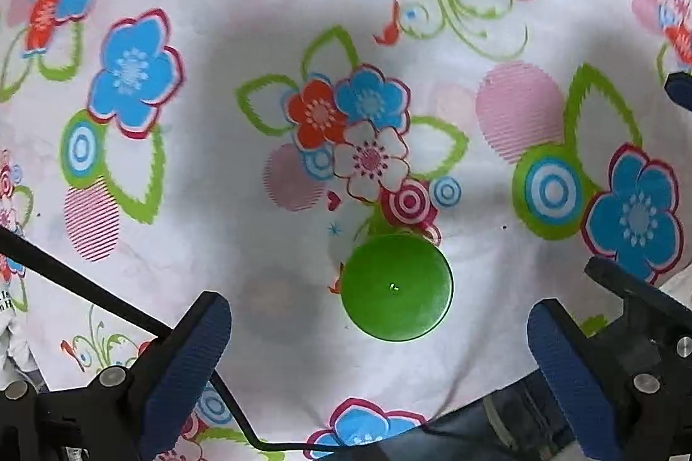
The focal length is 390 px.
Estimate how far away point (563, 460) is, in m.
0.28
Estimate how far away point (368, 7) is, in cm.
21.3
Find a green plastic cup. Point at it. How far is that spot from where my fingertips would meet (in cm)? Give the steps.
Where the fingertips would meet: pixel (375, 290), depth ≈ 13.1 cm
Green plastic cup: pixel (398, 280), depth ≈ 16.3 cm
Ahead = object depth − fingertip depth = 16.3 − 13.1 = 3.2 cm
Right of the fingertips ≈ 1.0 cm
Down from the fingertips ≈ 0.4 cm
Distance = √(ahead² + right² + down²) = √(3.2² + 1.0² + 0.4²) = 3.4 cm
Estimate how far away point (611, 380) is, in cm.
6.7
